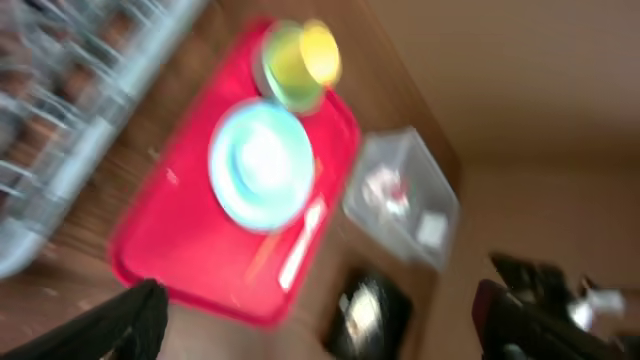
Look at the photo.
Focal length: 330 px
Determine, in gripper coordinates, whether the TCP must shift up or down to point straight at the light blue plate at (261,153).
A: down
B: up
A
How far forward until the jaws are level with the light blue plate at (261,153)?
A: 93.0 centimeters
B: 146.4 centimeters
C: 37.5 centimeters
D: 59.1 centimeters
C
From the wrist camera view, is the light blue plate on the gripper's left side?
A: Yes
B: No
A
